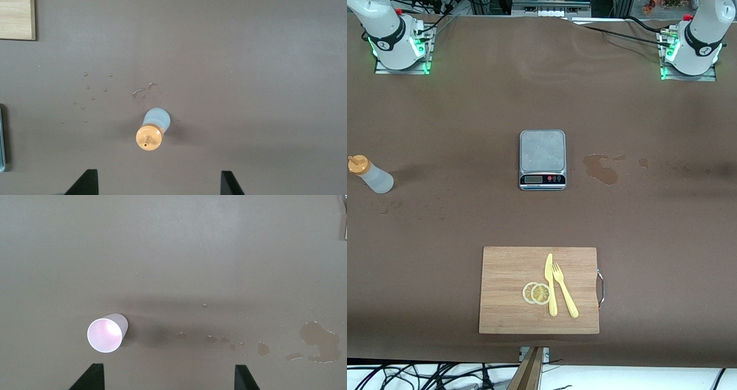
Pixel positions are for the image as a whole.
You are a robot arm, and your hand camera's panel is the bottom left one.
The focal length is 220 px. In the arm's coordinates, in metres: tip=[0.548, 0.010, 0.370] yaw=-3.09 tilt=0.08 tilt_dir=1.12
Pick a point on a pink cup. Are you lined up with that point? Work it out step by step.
Pink cup: pixel (104, 334)
Spot straight below the gripper: (186, 285)
Offset right in the picture: about -0.196 m
Offset up in the picture: about -0.110 m
Picture right, in the arm's axes = (cos(yaw), sin(yaw)) = (cos(-3.09), sin(-3.09)) = (-0.999, -0.052)
Picture up, in the arm's axes = (-sin(yaw), cos(yaw)) = (0.052, -0.999)
Move = offset right * picture right + offset up * picture up = -0.196 * (-0.999, -0.052) + (-0.110) * (0.052, -0.999) = (0.190, 0.120) m
New position = tip + move = (0.548, 0.010) + (0.190, 0.120) = (0.738, 0.130) m
Length of the move = sqrt(0.190^2 + 0.120^2) = 0.225 m
Lined up (within 0.02 m)? 0.225 >= 0.02, so no
